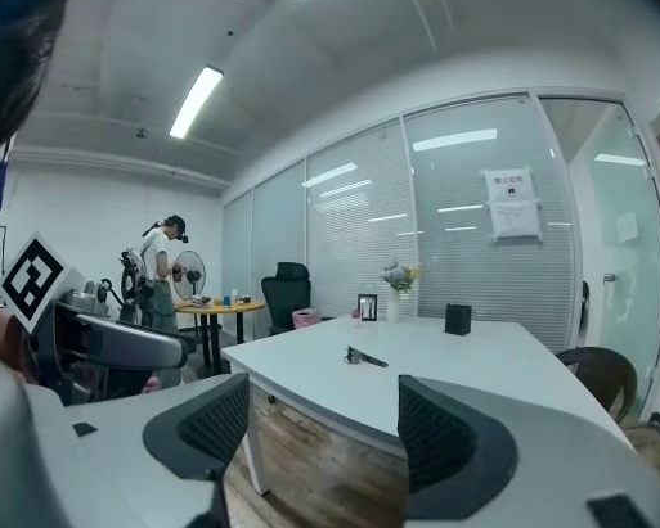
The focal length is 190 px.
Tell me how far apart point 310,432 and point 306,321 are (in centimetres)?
84.2

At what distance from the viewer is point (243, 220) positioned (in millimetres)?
2812

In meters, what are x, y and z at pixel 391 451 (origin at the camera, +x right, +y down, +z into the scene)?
(0.109, 0.308, 0.234)

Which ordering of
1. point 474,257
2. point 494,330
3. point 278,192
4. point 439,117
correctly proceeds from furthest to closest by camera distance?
point 278,192
point 439,117
point 474,257
point 494,330

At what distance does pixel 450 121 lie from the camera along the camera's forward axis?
121.8cm

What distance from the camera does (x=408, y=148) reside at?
141.6 centimetres

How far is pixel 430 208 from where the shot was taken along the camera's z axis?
131.8 centimetres

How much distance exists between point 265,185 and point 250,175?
555mm

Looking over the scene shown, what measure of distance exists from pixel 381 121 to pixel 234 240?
2.602 meters

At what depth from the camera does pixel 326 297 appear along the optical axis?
5.940 feet

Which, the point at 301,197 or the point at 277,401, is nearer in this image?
the point at 277,401

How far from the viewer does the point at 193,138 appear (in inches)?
84.55

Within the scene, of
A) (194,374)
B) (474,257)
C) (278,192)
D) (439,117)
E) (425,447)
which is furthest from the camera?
(278,192)

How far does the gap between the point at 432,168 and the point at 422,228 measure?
18.00 inches

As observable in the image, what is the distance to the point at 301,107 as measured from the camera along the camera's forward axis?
7.208 feet

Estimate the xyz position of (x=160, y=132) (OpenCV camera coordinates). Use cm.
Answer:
(-226.0, -186.9, 187.2)

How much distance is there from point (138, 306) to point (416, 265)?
2.073m

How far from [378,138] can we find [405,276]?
4.412ft

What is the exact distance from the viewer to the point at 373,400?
32.5 centimetres

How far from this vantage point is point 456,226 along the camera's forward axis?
121.0cm

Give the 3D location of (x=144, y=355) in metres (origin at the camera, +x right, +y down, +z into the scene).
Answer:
(-0.133, 0.063, 0.097)

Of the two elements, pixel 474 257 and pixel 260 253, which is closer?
pixel 474 257

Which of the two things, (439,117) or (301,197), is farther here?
(301,197)
